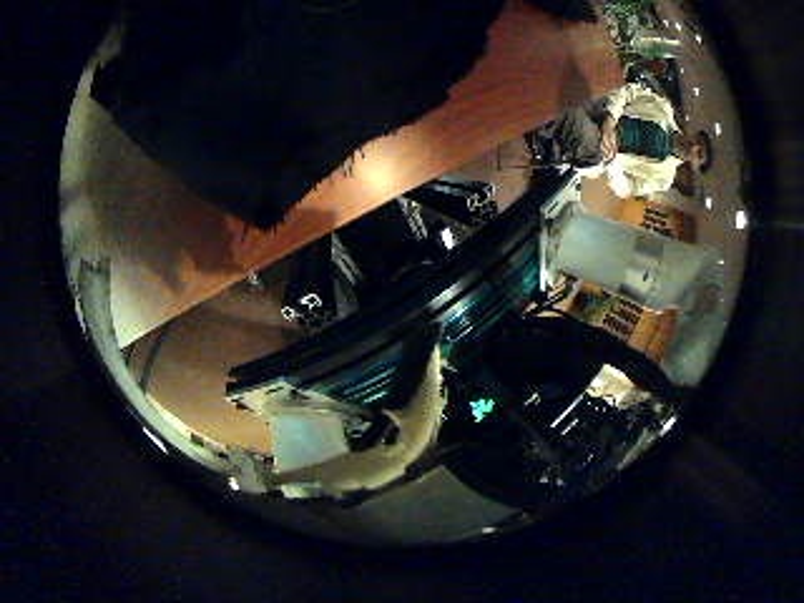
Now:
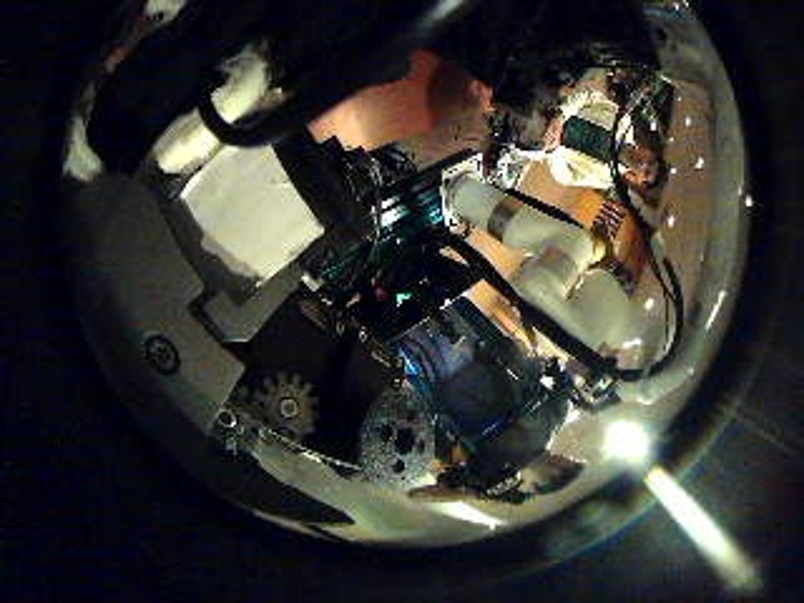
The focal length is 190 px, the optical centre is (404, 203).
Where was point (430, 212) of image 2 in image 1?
[524, 276]
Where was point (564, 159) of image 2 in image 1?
[621, 168]
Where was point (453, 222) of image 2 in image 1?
[550, 285]
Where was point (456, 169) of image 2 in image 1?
[557, 203]
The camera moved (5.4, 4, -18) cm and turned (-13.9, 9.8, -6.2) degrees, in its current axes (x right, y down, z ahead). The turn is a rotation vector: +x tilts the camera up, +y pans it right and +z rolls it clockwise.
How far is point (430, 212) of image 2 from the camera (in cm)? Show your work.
In image 1: (524, 276)
Lens distortion: too large to triangulate
Depth ≈ 45.7 cm
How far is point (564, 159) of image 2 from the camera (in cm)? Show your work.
In image 1: (621, 168)
Lens distortion: too large to triangulate
Depth ≈ 85.1 cm
